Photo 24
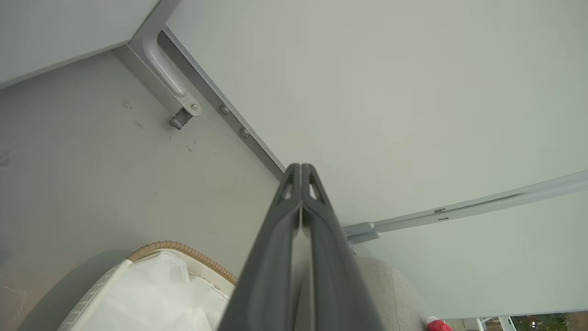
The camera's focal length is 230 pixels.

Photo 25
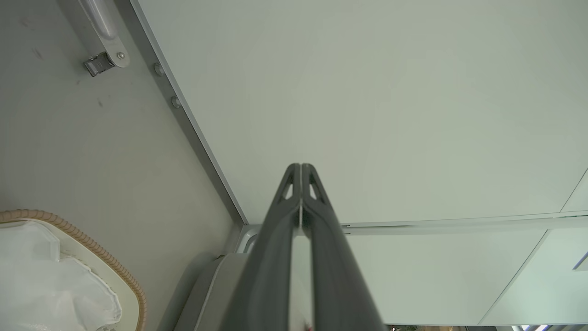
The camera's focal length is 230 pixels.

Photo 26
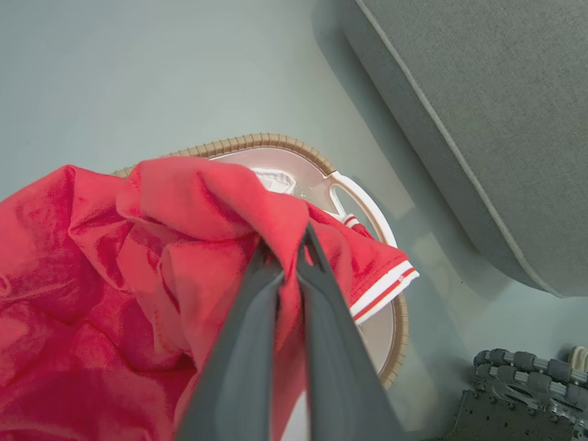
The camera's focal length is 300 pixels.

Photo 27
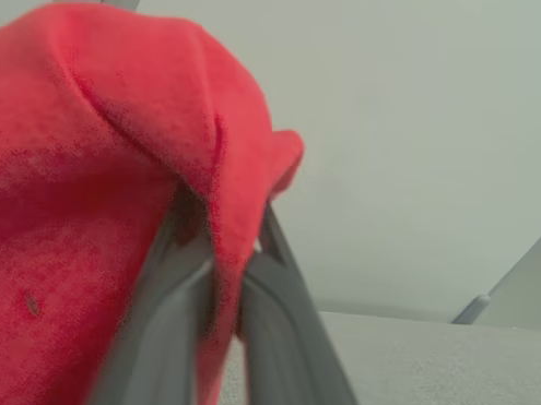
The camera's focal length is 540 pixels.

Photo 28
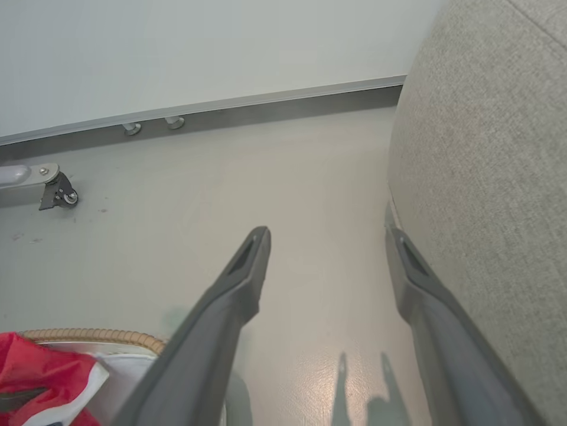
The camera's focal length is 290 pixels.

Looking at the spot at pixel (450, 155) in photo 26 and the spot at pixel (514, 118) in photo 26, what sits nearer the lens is the spot at pixel (514, 118) in photo 26.
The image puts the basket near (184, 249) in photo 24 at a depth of 346 millimeters.
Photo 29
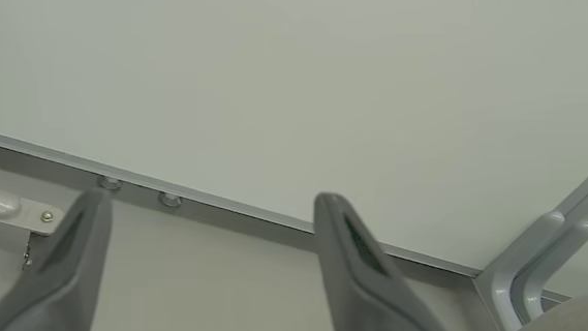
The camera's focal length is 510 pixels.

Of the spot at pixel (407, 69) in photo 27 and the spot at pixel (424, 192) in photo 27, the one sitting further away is the spot at pixel (424, 192) in photo 27.
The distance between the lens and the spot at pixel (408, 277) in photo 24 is 1092 millimeters.
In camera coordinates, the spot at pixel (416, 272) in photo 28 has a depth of 80 millimeters.
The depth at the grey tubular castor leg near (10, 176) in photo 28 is 545 millimeters.
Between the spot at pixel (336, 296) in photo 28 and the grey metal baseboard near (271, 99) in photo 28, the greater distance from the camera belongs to the grey metal baseboard near (271, 99) in photo 28.
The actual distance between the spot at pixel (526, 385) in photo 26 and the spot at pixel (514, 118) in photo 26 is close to 295 millimeters.
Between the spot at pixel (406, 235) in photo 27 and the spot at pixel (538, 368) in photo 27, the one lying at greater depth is the spot at pixel (406, 235) in photo 27.
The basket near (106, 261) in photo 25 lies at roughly 321 millimeters from the camera.
